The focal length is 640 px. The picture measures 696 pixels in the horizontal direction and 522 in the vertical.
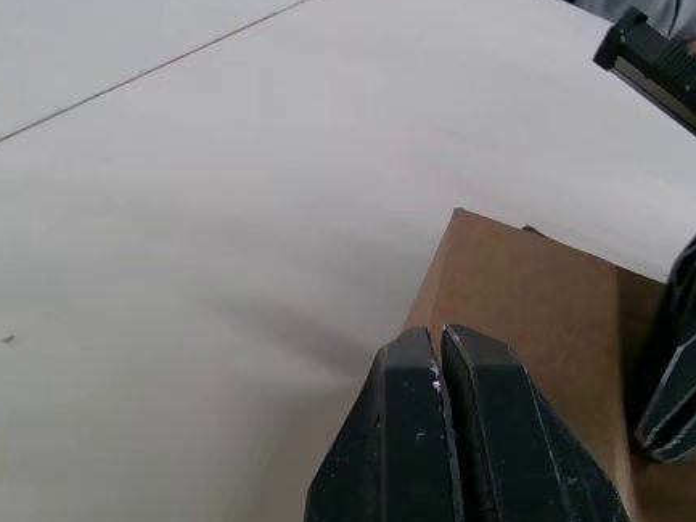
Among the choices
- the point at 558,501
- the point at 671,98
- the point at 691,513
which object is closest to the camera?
the point at 558,501

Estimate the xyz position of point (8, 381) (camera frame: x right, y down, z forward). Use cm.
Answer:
(-8.2, 2.9, 15.6)

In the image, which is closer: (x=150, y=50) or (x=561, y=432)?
(x=561, y=432)

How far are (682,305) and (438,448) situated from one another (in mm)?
71

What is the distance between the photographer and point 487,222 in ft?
0.466

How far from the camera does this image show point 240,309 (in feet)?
0.619

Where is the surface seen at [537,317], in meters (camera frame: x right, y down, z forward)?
(0.036, 0.011, 0.119)

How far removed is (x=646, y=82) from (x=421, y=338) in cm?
11.0

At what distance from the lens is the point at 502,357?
78mm

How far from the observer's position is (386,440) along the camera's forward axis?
6.4 cm

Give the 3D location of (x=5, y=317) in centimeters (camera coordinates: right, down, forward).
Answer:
(-9.1, 1.5, 17.1)

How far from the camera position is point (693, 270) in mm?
113

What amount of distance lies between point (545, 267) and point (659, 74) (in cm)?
6.2

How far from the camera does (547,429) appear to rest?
6.6cm

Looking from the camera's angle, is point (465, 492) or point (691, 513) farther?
point (691, 513)

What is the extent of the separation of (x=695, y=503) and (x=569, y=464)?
0.053 m

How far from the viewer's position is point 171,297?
0.614 ft

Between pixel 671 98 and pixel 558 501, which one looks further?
pixel 671 98

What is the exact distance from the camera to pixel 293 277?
20.2 cm

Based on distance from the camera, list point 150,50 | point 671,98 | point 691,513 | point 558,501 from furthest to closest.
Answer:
point 150,50, point 671,98, point 691,513, point 558,501

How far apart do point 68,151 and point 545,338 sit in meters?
0.184

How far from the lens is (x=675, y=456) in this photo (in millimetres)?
102

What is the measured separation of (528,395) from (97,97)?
23.4 centimetres
